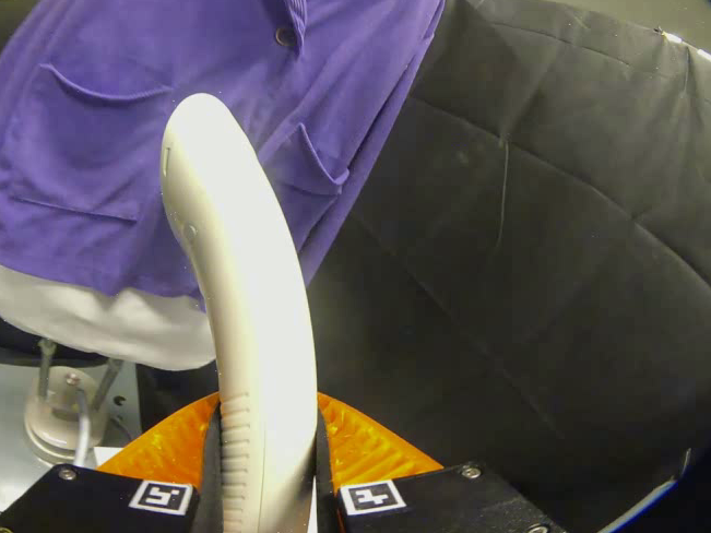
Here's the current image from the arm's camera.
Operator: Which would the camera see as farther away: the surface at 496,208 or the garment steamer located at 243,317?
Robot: The surface at 496,208
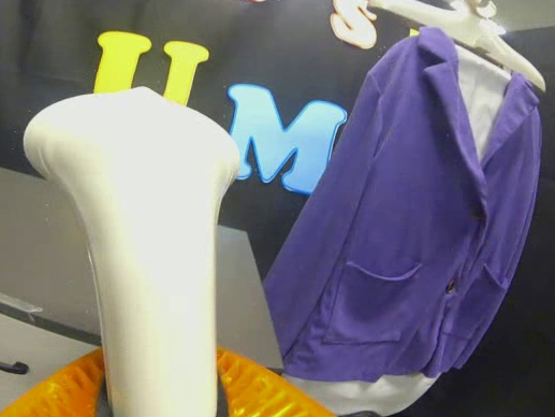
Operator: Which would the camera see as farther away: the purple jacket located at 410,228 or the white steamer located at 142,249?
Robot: The purple jacket
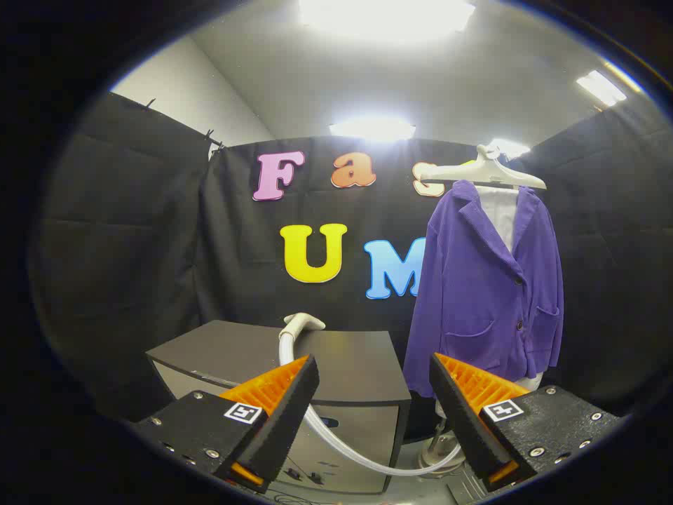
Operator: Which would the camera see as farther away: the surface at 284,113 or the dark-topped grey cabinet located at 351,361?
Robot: The surface at 284,113
